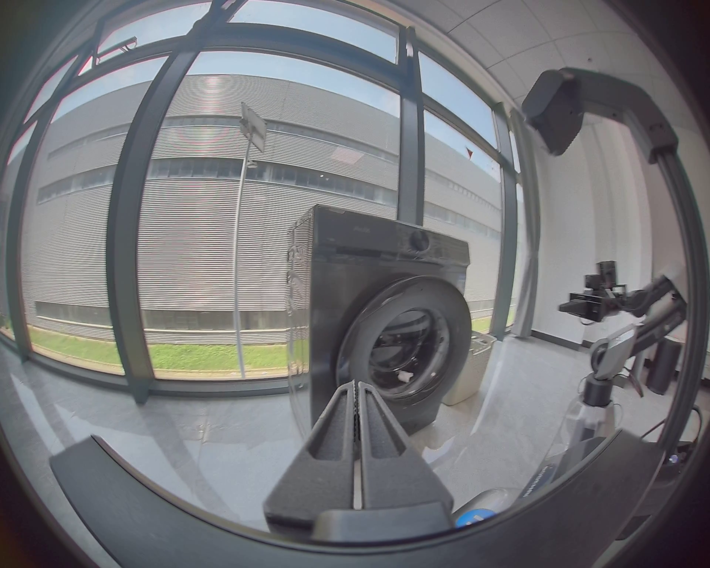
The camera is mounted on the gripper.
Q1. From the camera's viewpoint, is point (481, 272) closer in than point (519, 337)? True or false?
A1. true

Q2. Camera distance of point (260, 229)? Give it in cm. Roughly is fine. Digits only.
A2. 85

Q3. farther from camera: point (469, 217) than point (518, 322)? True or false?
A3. false

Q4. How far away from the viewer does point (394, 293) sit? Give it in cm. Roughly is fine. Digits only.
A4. 47

